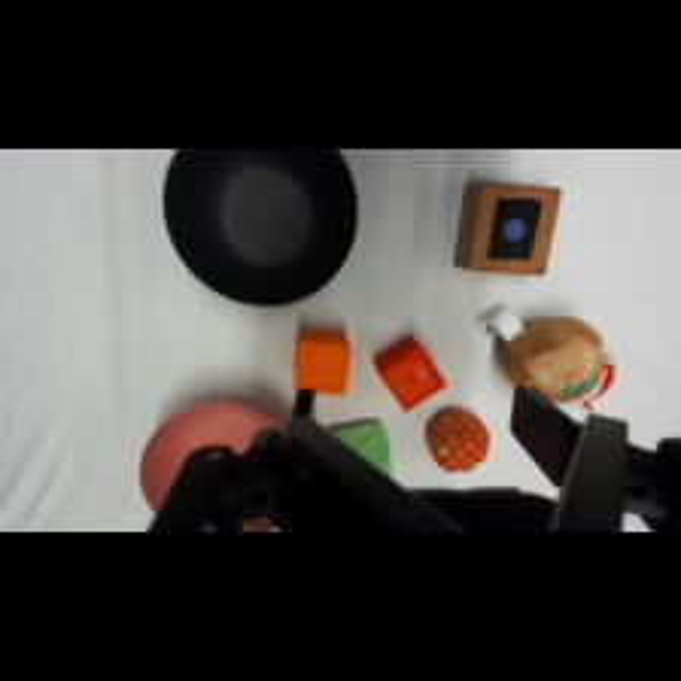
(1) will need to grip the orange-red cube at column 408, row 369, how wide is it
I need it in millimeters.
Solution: 50 millimeters
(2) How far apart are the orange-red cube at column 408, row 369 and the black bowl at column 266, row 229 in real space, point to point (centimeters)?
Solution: 21.6 centimeters
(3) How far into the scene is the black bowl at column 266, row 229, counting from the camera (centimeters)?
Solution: 39.7 centimeters
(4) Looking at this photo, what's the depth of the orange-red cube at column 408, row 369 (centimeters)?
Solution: 40.0 centimeters
